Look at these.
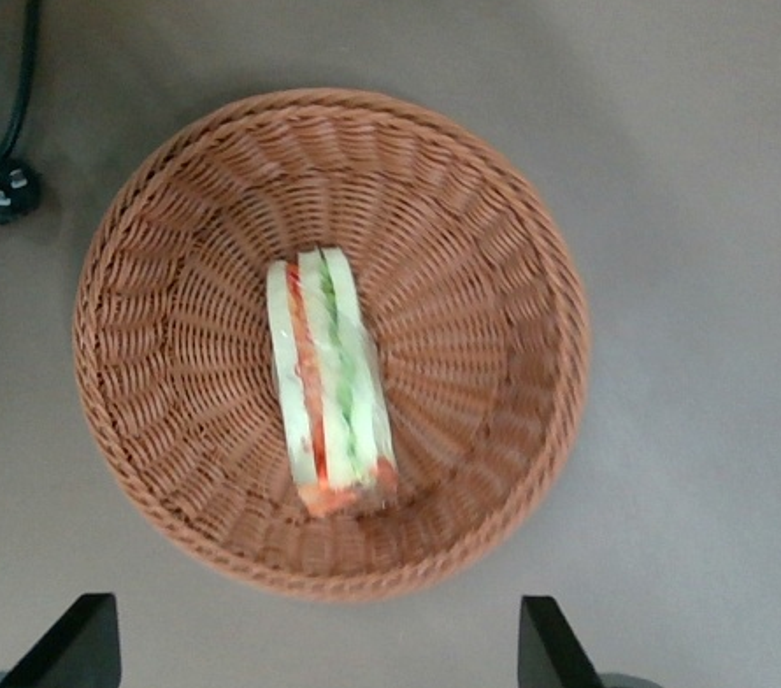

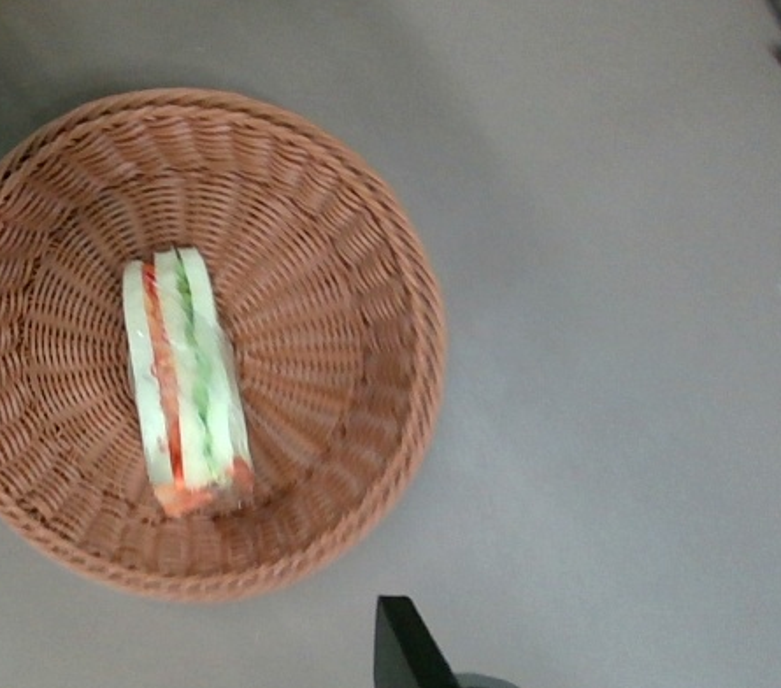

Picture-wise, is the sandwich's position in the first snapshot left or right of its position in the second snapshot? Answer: Right.
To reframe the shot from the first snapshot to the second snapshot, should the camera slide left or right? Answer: Right.
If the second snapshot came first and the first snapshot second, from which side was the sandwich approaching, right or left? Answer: Left.
